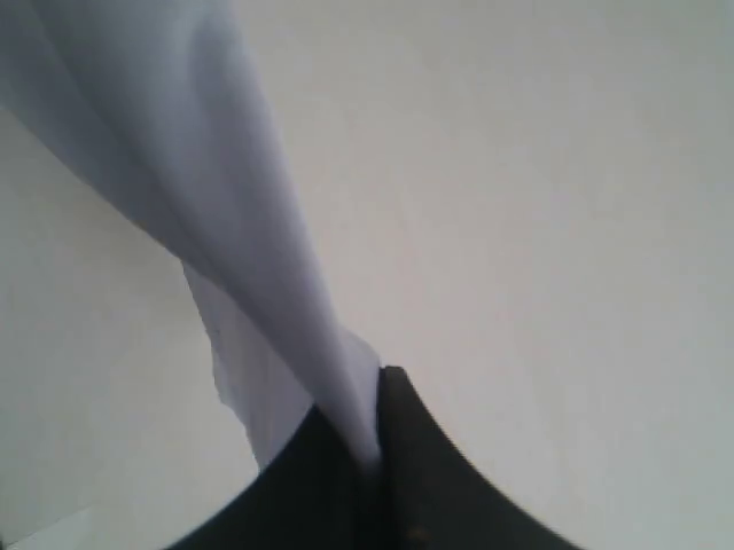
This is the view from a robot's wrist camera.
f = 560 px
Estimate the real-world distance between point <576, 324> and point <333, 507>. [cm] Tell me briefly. roughly 43.6 cm
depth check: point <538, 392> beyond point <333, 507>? yes
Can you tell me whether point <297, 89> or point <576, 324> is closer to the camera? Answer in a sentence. That would be point <297, 89>.
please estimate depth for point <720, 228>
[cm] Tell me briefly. 54.1 cm, roughly.
